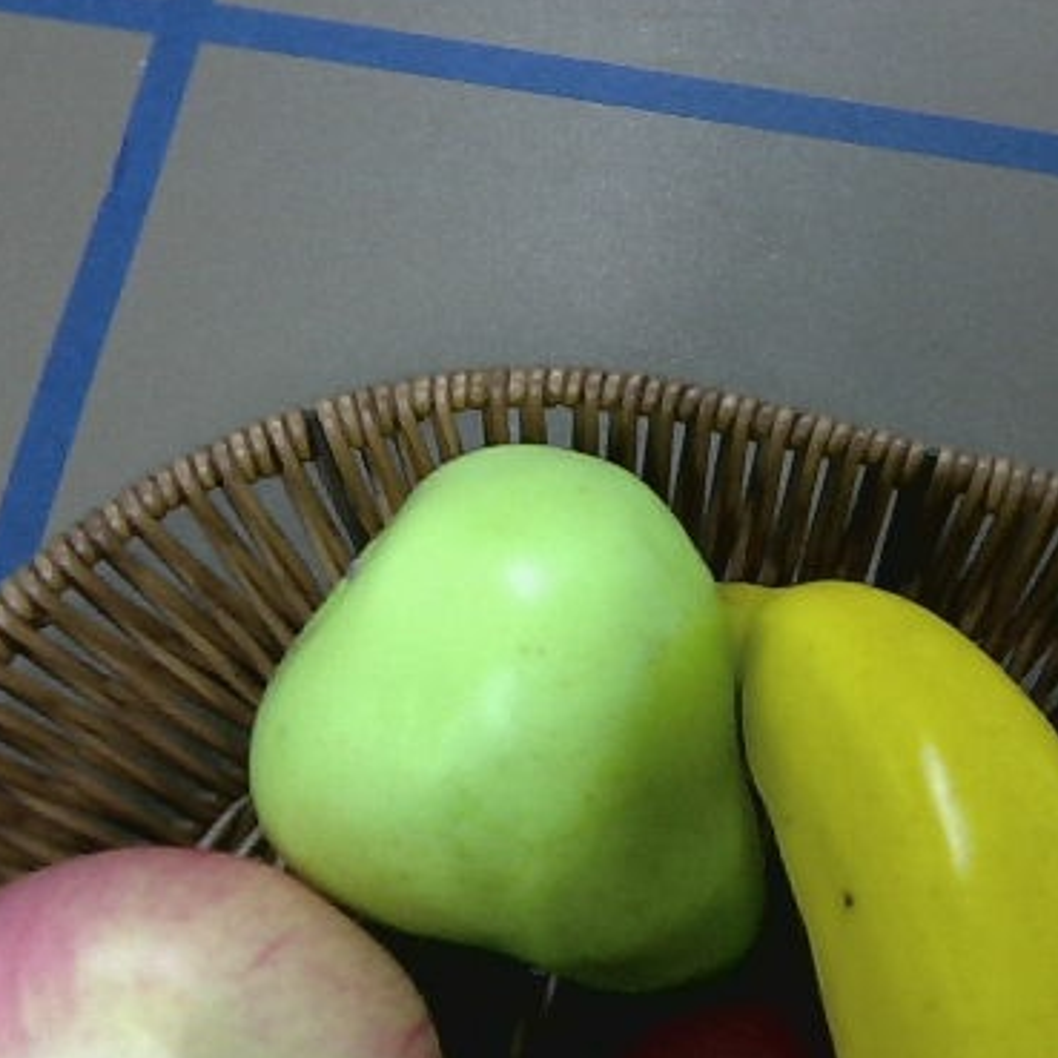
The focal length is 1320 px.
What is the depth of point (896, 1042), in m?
0.15
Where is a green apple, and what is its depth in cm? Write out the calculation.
Pixel: (494, 749)
Edge pixels: (470, 943), (612, 465)
Apparent span = √((612 − 470)² + (943 − 465)²) = 499 px
Real span ≈ 7.0 cm
Distance = focal length × real span ÷ apparent span = 1320 × 7.0 ÷ 499 = 18.5 cm
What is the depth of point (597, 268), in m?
0.27
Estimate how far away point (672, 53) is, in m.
0.29
